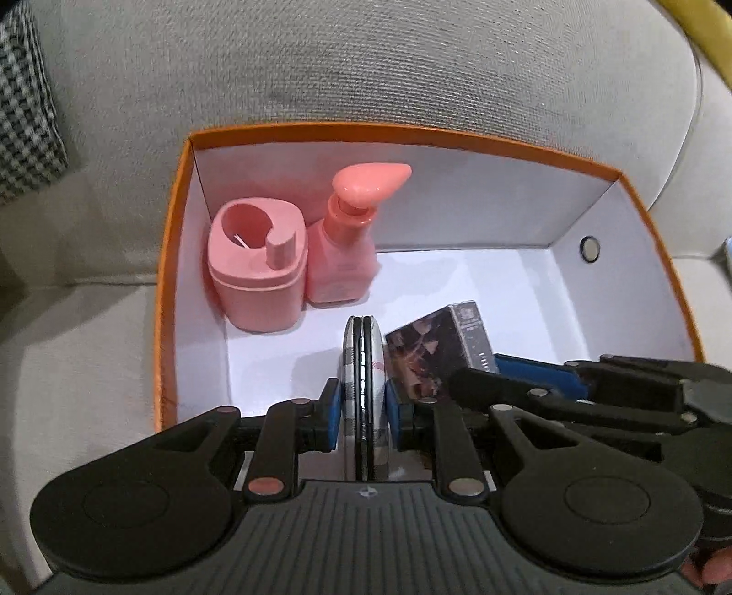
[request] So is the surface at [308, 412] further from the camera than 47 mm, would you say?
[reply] Yep
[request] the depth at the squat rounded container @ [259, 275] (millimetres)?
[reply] Around 146 mm
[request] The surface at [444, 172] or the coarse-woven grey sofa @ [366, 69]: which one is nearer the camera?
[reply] The coarse-woven grey sofa @ [366, 69]
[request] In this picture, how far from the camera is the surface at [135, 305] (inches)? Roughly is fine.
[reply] Around 8 in
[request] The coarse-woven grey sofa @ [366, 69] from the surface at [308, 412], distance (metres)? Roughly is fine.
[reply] Around 0.15 m
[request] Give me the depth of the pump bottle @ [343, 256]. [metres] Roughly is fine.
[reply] Around 0.17 m
